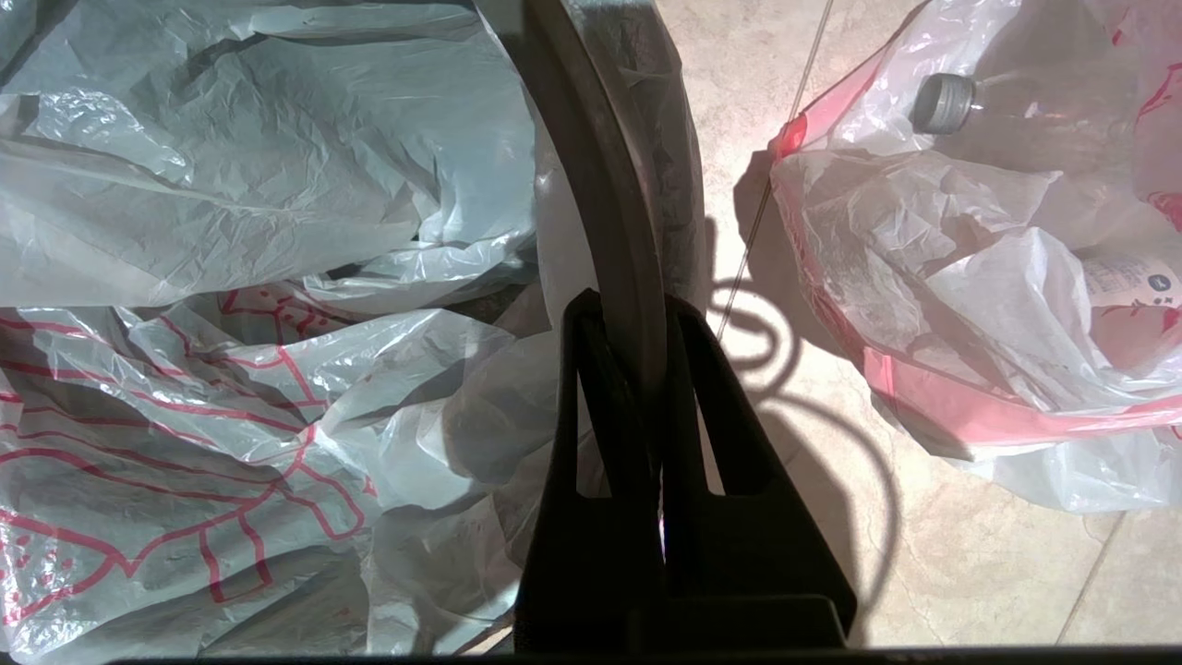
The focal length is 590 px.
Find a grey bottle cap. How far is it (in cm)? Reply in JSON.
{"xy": [942, 102], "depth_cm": 28.8}
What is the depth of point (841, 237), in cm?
20.0
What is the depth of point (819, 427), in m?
0.40
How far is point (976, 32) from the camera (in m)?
0.29
